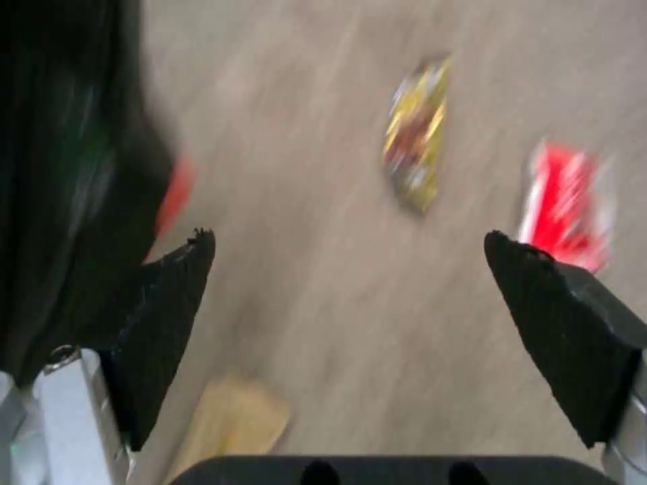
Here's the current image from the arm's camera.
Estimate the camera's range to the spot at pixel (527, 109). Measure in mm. 501 millimeters
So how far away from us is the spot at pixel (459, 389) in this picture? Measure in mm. 343 millimeters
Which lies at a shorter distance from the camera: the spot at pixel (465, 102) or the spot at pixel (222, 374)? the spot at pixel (222, 374)
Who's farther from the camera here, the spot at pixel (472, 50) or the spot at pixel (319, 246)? the spot at pixel (472, 50)
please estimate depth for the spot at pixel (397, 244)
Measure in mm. 410 millimeters
